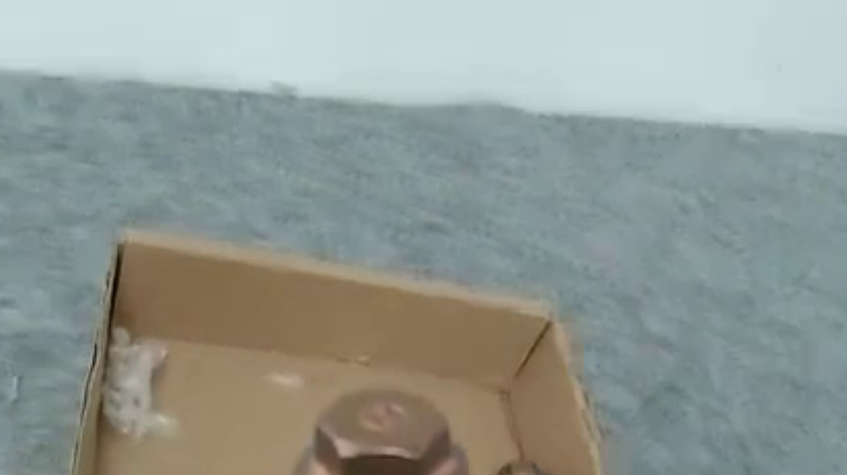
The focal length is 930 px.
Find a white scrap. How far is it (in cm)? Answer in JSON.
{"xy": [132, 356], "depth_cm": 29.3}
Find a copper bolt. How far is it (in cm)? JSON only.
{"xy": [383, 473], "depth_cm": 10.3}
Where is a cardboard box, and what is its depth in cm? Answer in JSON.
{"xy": [270, 336], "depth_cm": 32.9}
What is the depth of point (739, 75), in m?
0.569
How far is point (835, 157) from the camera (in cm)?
62.0
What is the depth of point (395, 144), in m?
0.465
